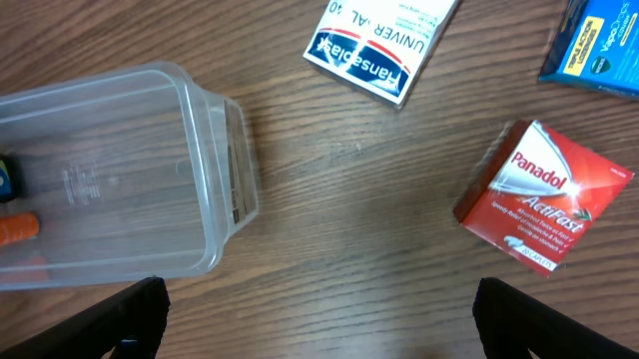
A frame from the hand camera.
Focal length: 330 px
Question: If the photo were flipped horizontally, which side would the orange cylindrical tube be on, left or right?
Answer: Right

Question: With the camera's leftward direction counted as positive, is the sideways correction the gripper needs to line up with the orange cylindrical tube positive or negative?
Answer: Positive

